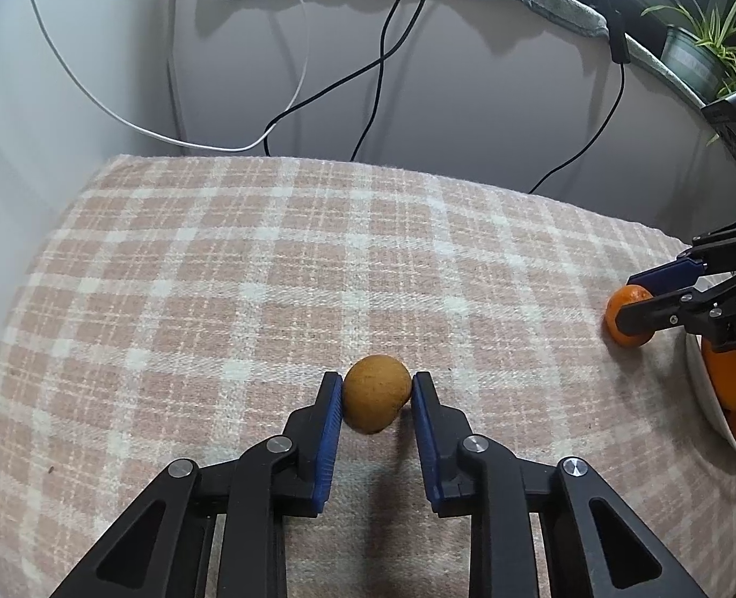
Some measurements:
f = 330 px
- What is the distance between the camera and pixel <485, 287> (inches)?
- 6.7 in
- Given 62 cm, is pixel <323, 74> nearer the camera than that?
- Yep
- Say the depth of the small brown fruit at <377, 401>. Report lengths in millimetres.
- 108 mm
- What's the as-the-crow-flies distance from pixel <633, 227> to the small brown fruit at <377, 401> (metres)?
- 0.333 m
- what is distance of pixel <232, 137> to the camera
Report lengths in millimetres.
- 342 mm
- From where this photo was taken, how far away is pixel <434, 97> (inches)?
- 12.4 in
